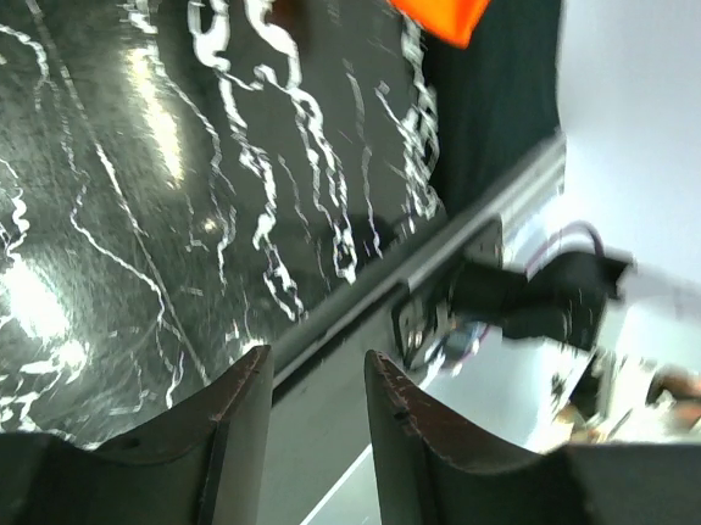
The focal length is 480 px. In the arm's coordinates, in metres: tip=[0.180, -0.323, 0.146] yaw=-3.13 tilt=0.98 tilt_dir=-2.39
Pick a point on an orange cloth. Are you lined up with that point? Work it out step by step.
Orange cloth: pixel (449, 18)
Spot straight below the gripper: (123, 284)
Offset right in the picture: about 0.163 m
Offset up in the picture: about 0.138 m
Picture right, in the arm's axes = (cos(yaw), sin(yaw)) = (cos(-3.13), sin(-3.13)) = (-1.000, -0.012)
Picture up, in the arm's axes = (-sin(yaw), cos(yaw)) = (0.012, -1.000)
Move = offset right * picture right + offset up * picture up = 0.163 * (-1.000, -0.012) + 0.138 * (0.012, -1.000) = (-0.161, -0.140) m
Target = tip + move = (0.180, -0.323) + (-0.161, -0.140) = (0.019, -0.463) m
Distance to move = sqrt((-0.161)^2 + (-0.140)^2) = 0.213 m
Lined up (within 0.02 m)? 0.213 >= 0.02, so no
